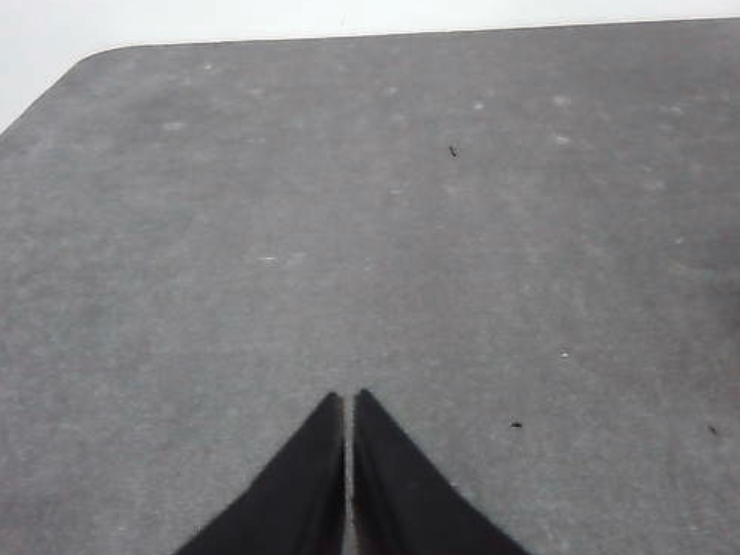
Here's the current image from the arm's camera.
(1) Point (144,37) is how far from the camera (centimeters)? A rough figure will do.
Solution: 68 cm.
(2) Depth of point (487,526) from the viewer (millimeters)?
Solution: 81 mm.
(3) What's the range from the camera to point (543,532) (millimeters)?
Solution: 236 mm.
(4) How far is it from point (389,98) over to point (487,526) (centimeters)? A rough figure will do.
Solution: 50 cm.
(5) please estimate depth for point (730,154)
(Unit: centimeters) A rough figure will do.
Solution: 45 cm.
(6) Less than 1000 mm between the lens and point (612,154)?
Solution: Yep.
